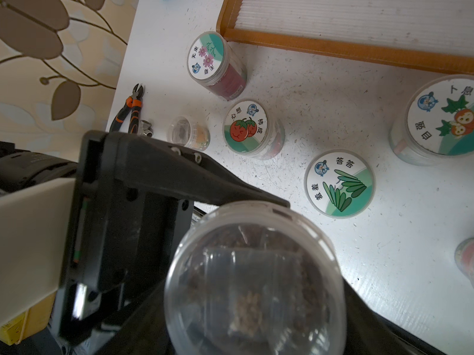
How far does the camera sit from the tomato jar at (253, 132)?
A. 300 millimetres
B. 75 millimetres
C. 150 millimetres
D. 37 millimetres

A.

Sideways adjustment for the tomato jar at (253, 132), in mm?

right by 5 millimetres

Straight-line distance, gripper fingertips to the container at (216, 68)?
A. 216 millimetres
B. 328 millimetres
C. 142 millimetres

B.

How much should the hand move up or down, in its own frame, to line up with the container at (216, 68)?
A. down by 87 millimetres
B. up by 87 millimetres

B.

